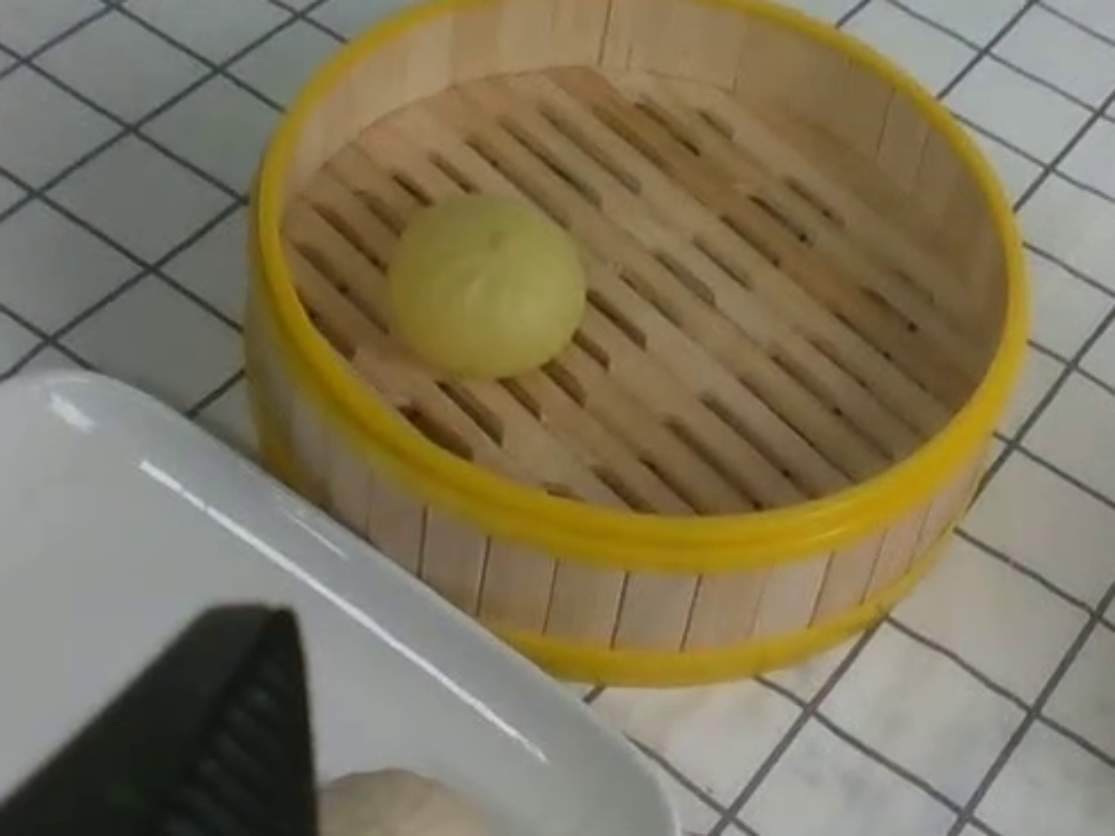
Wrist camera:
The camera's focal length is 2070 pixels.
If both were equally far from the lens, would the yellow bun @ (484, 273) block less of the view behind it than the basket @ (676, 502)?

yes

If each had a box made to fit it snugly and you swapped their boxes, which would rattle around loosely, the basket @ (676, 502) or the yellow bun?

the yellow bun

